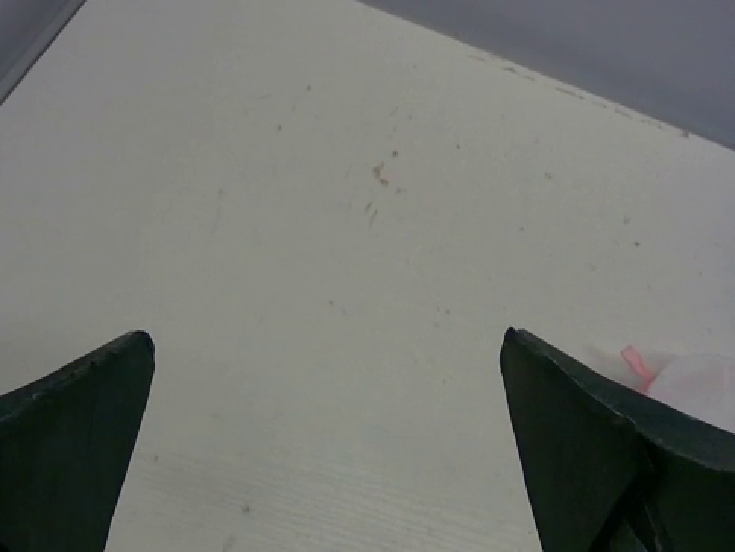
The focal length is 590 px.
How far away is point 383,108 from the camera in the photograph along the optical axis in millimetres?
563

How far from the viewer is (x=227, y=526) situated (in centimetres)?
35.1

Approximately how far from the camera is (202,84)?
1.676ft

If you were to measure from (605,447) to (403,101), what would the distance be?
52.5 cm

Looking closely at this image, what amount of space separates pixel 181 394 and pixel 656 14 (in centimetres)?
60.9

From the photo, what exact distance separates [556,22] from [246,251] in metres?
0.45

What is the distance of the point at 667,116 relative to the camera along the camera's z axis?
0.71 meters

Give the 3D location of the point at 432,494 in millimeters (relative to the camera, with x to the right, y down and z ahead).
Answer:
(42, 143, 395)

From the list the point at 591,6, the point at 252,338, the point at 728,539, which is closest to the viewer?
the point at 728,539

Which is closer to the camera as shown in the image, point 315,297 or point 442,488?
point 442,488

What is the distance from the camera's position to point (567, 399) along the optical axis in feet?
0.35

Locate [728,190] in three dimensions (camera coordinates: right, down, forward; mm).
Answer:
(412, -97, 665)

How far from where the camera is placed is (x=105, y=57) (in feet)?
1.62

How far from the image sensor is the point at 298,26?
23.10 inches

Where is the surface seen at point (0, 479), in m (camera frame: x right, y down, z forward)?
(-0.052, 0.029, 0.084)

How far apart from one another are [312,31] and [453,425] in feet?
1.34

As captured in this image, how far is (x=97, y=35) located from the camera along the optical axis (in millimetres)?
503

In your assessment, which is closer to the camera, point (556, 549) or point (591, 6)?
point (556, 549)

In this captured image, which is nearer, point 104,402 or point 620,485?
point 620,485

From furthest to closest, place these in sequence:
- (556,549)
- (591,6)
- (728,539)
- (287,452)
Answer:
1. (591,6)
2. (287,452)
3. (556,549)
4. (728,539)

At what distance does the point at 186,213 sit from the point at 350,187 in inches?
5.43

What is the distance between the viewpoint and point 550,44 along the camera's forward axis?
670 mm

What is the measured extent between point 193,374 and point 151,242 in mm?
104
